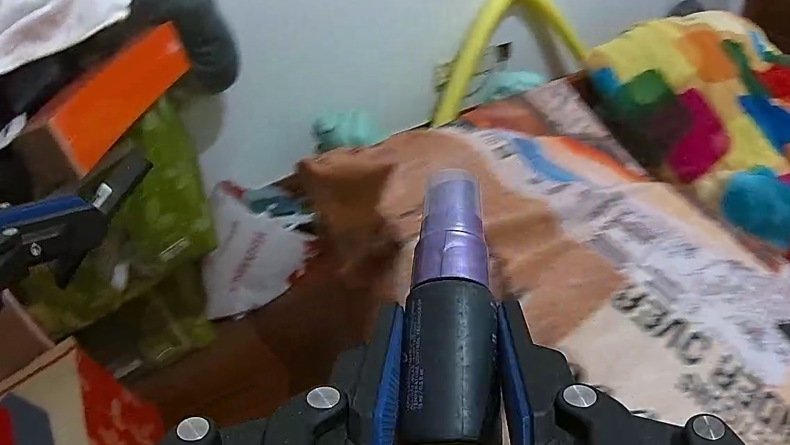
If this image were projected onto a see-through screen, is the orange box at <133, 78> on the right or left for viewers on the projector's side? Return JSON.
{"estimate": "left"}
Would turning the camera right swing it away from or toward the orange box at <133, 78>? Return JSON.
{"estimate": "away from"}
